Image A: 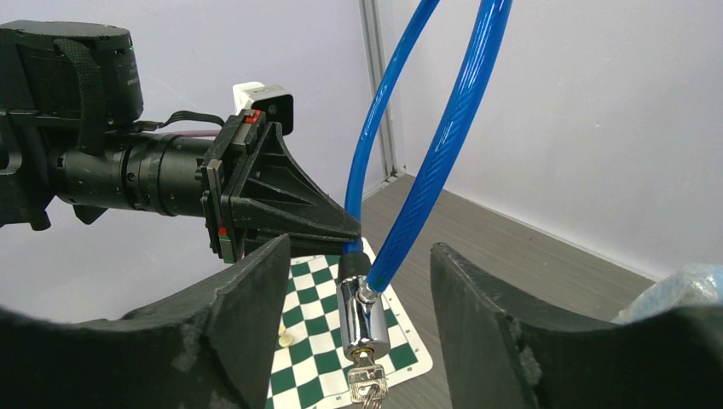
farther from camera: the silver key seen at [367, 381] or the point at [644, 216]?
The point at [644, 216]
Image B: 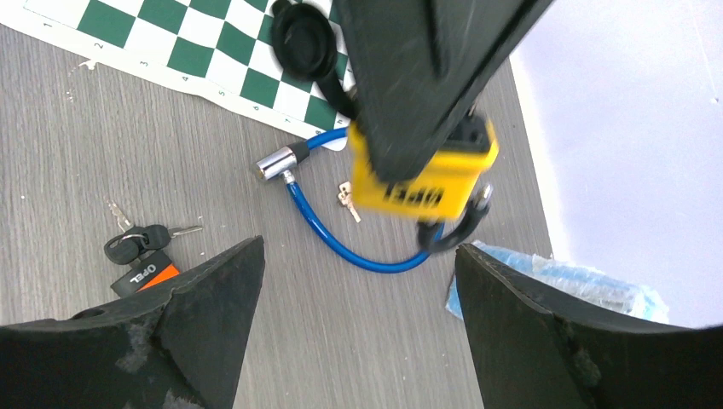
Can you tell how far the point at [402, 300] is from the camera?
Approximately 450mm
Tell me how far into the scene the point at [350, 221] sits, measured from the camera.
Approximately 434mm
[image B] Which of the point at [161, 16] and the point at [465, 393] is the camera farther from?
The point at [465, 393]
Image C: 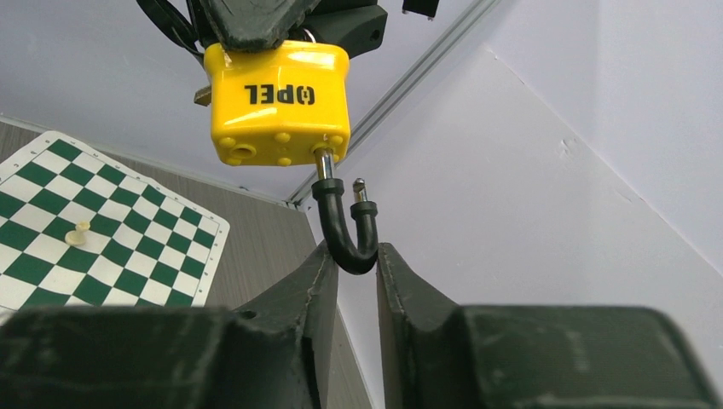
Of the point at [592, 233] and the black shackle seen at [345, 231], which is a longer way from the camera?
The point at [592, 233]
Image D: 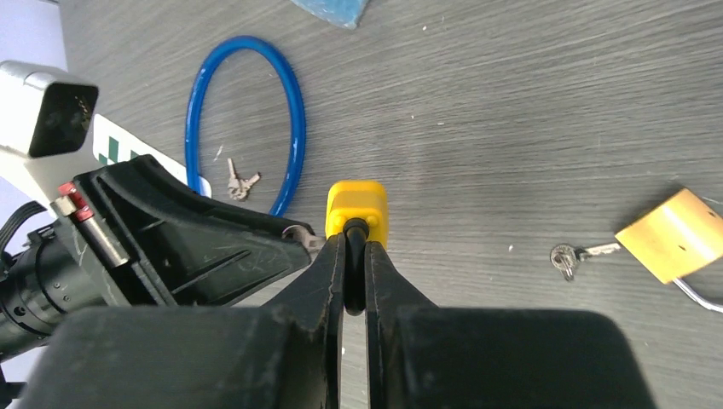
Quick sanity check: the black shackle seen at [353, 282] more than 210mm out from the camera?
No
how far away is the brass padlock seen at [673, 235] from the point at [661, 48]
Approximately 90mm
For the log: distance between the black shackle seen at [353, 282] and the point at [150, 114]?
Approximately 472mm
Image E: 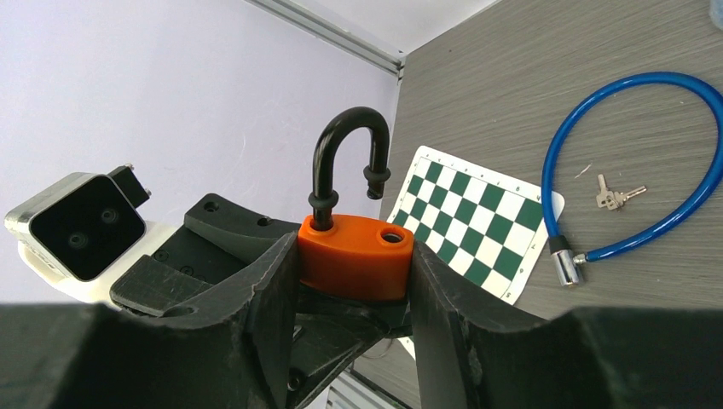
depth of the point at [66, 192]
Approximately 173mm
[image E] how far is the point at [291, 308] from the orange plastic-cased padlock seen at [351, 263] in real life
Approximately 26mm
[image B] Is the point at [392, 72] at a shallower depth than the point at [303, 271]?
Yes
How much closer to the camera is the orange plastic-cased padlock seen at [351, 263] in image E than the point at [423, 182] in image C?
669mm
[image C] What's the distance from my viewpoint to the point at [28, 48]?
Approximately 567mm
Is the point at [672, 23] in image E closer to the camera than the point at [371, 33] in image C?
No
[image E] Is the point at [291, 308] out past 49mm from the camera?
Yes
